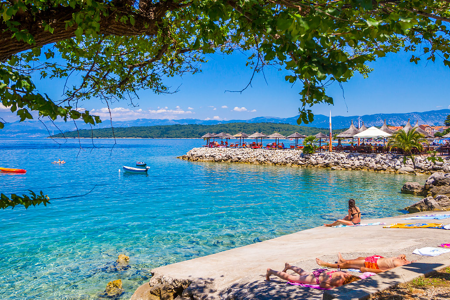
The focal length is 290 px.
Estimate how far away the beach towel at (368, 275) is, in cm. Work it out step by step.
Edge pixels: (360, 278), (374, 272)
Actual span ≈ 22.9 cm
Span in pixels = √((374 − 360)² + (278 − 272)²) = 15 px
Depth = focal length × actual span / span in pixels = 290 × 22.9 / 15 = 442.7 cm
